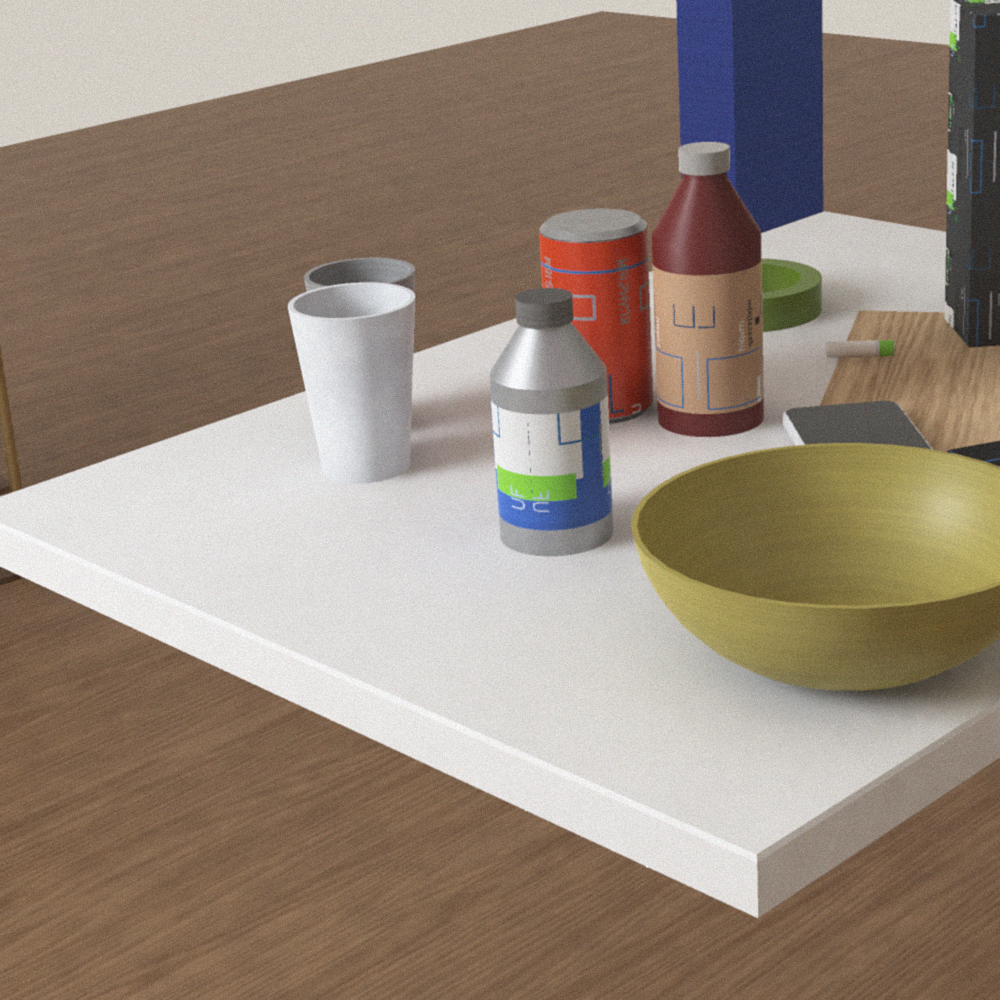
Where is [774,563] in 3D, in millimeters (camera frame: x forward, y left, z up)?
(1060, -137, -32)

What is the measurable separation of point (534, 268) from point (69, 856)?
2339 millimetres

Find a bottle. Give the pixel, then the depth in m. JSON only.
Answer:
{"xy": [551, 432], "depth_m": 1.104}

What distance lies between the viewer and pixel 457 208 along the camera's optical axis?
4960 millimetres

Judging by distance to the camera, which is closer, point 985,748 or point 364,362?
point 985,748

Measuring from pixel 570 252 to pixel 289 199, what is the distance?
395.2 centimetres

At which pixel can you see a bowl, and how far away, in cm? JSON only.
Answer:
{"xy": [830, 555], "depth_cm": 106.4}

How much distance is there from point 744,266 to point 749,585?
27.1 centimetres

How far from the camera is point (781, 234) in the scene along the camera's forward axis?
1703mm

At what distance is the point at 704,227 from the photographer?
4.071 ft

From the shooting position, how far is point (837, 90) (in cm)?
595.3

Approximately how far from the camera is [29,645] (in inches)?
112.72

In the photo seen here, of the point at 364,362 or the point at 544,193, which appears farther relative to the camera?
the point at 544,193

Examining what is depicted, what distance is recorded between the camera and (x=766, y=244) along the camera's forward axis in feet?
5.50

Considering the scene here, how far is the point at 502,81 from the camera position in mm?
6377

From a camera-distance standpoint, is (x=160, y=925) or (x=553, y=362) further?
(x=160, y=925)

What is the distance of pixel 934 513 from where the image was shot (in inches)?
41.43

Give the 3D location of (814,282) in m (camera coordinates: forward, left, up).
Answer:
(1.489, -0.220, 0.152)

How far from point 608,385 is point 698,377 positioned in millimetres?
61
